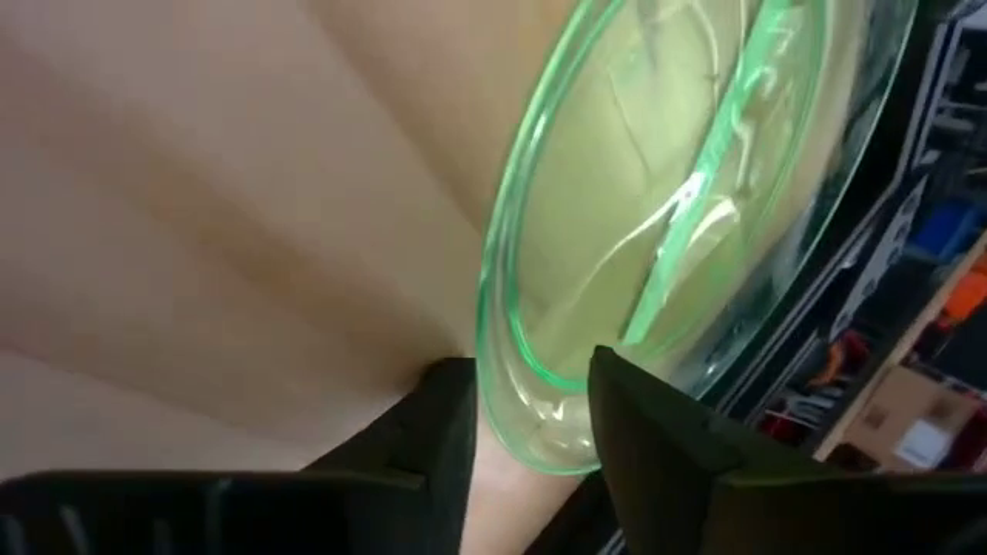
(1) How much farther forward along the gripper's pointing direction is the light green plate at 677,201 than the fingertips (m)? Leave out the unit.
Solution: 0.036
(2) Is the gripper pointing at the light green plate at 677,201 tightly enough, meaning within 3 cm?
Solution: No.
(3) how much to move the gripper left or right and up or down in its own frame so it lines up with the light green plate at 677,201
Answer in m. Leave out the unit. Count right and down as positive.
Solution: [0.039, -0.029]
